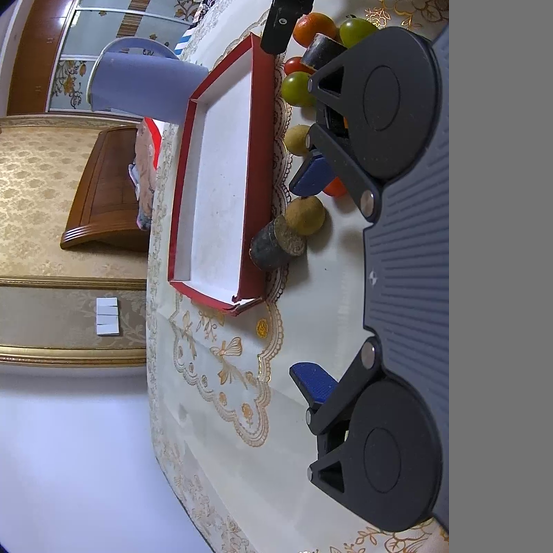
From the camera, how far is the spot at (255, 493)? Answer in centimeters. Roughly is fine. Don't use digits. Twenty-two centimetres.
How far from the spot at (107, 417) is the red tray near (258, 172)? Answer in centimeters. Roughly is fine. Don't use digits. Ninety-four centimetres.
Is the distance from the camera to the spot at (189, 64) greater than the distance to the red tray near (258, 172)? Yes.
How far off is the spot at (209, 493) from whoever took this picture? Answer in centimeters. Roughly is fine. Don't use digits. Thirty-two centimetres.
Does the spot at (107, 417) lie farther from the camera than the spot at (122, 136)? No.
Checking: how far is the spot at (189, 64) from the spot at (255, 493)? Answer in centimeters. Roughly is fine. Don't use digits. Seventy-three centimetres.
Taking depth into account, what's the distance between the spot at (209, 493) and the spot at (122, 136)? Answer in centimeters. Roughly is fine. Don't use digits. Two hundred sixty-three centimetres.
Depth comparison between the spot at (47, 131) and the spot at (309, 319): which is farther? The spot at (47, 131).
